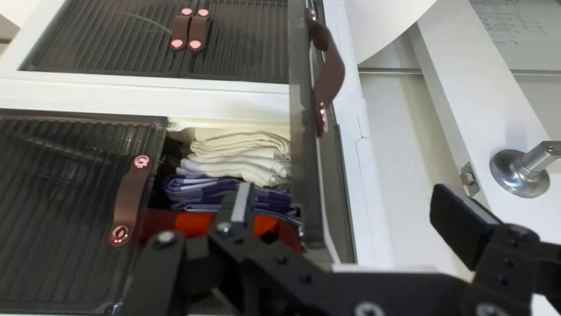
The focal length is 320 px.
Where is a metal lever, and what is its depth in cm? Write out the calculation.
Location: (519, 171)
Edges: (525, 153), (534, 197)
Size in the image = √((534 - 525)² + (197 - 153)²) = 45 px
True size ≈ 7.1 cm
Distance = focal length · true size / size in the image = 320 · 7.1 / 45 = 50.5 cm
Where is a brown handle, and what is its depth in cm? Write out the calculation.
Location: (133, 182)
Edges: (115, 246), (141, 155)
Size in the image = √((141 - 115)² + (246 - 155)²) = 95 px
True size ≈ 9.2 cm
Distance = focal length · true size / size in the image = 320 · 9.2 / 95 = 31.0 cm
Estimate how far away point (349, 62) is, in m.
0.435
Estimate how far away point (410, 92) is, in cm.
84.9
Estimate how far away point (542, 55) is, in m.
0.908
